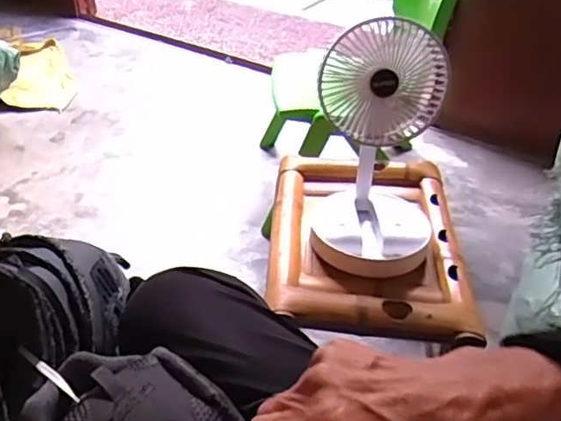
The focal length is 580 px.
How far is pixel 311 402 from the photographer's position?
29.6 centimetres

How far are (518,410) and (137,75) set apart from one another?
178.1 cm

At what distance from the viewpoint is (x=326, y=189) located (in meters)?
1.00

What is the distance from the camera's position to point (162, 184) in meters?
1.38

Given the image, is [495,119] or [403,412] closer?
[403,412]

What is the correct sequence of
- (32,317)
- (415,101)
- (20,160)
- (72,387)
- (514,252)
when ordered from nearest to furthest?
(72,387) → (32,317) → (415,101) → (514,252) → (20,160)

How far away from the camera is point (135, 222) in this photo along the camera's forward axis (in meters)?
1.23

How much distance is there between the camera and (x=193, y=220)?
1.28 metres

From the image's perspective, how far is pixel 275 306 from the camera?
762 mm

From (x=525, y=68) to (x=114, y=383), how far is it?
1.72 metres

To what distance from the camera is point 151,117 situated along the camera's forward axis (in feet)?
5.42

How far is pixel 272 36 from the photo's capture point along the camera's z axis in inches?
94.55

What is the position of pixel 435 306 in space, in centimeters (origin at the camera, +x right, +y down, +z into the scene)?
(19.0, 12.0, 77.4)

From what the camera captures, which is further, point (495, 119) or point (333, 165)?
point (495, 119)

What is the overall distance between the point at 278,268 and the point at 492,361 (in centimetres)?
49.6

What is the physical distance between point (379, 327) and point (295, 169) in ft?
1.15

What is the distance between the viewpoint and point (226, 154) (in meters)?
1.51

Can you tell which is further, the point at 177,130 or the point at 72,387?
the point at 177,130

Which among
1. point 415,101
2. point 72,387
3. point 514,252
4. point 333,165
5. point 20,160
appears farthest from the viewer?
point 20,160

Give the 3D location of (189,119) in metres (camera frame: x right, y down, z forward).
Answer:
(-0.276, -0.272, 1.684)

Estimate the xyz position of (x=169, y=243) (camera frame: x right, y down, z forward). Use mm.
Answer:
(-237, 70, 1193)

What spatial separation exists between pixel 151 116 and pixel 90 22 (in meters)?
0.92

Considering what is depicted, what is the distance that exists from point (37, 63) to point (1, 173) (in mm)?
612
